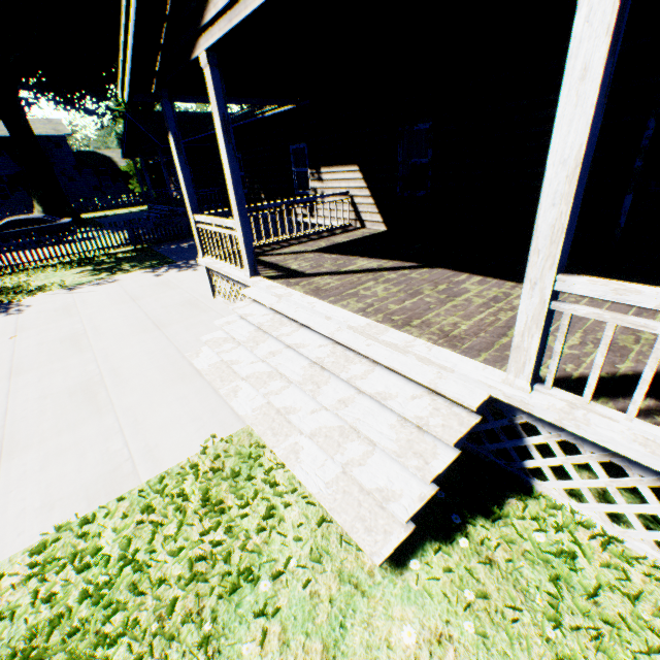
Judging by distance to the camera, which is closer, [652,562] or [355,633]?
[355,633]

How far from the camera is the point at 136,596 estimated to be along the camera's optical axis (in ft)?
8.53

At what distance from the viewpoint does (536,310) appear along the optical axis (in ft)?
8.16

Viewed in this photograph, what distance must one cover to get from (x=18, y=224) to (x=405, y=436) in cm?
2347

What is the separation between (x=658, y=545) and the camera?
8.54 feet

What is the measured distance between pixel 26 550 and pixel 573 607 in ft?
14.8

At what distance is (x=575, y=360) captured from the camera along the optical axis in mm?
3250

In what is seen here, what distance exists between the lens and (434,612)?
2.36 meters

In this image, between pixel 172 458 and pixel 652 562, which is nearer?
pixel 652 562

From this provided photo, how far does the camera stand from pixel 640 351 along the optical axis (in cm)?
330

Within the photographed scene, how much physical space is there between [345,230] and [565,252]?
8.42 meters

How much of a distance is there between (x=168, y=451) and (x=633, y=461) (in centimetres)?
445

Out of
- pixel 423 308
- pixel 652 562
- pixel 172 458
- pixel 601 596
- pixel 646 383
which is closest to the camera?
pixel 646 383

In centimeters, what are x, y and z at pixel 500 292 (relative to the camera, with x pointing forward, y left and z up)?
(492, -254, 56)

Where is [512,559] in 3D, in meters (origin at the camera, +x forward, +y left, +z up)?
(2.60, -1.43, -1.80)

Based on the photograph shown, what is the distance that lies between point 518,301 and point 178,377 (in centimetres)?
525

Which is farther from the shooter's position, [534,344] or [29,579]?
[29,579]

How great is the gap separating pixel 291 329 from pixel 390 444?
2394 millimetres

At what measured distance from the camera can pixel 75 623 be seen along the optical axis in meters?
2.47

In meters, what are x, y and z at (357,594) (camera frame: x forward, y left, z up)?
(2.49, -0.21, -2.00)

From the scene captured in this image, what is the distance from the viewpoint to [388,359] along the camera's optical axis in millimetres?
3557

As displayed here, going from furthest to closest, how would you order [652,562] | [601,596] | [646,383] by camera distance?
[652,562]
[601,596]
[646,383]

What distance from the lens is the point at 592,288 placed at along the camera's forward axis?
221 centimetres
